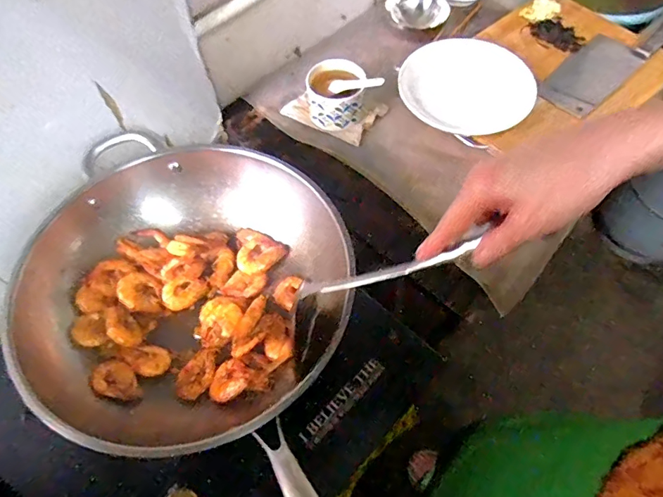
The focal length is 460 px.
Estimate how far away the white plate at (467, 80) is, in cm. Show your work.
Edge pixels: (397, 87), (537, 87)
Physical size across the line of sight ≈ 21.9 cm
Apparent size = 537 − 397 = 140 px
Distance from the camera = focal length × physical size / apparent size = 460 × 21.9 / 140 = 72.0 cm
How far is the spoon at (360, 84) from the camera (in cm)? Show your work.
Edge pixels: (328, 88), (384, 78)
Physical size across the line of sight ≈ 8.4 cm
Apparent size = √((384 − 328)² + (88 − 78)²) = 57 px
Distance from the camera = focal length × physical size / apparent size = 460 × 8.4 / 57 = 67.8 cm
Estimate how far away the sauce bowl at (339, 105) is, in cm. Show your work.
Edge pixels: (331, 58), (331, 131)
Physical size across the line of sight ≈ 11.1 cm
Apparent size = 131 − 58 = 73 px
Distance from the camera = focal length × physical size / apparent size = 460 × 11.1 / 73 = 69.9 cm
